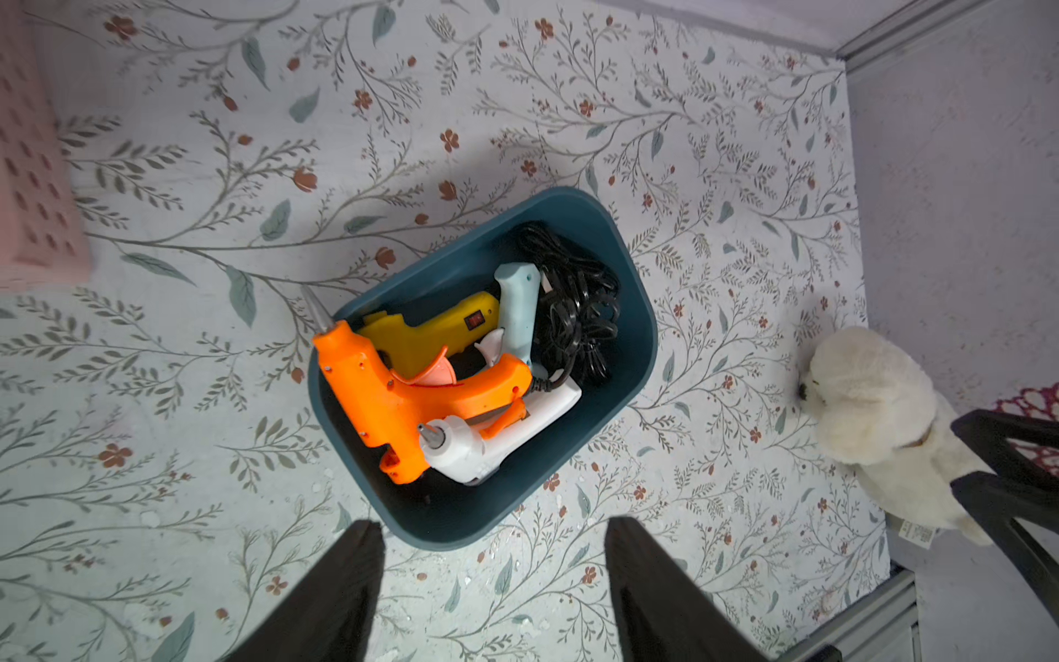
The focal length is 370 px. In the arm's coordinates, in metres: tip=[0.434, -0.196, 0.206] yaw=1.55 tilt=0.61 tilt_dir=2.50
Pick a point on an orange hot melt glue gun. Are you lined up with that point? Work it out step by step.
Orange hot melt glue gun: pixel (400, 394)
Going straight down, the gripper lands at: (420, 426)
Error right in the picture ≈ -0.010 m
Error up in the picture ≈ 0.017 m
Picture right, in the arm's axes = (cos(yaw), sin(yaw)) = (cos(1.55), sin(1.55)) = (0.021, 1.000)
Picture up, in the arm's axes = (-sin(yaw), cos(yaw)) = (-1.000, 0.021)
Move = error right × picture right + error up × picture up = -0.010 × (0.021, 1.000) + 0.017 × (-1.000, 0.021) = (-0.017, -0.010) m
New position = tip + move = (0.434, -0.196) + (-0.017, -0.010) = (0.417, -0.206) m
Length of the move = √((-0.017)² + (-0.010)²) = 0.01972 m
Lined up (within 0.02 m)? 0.01972 < 0.02, so yes
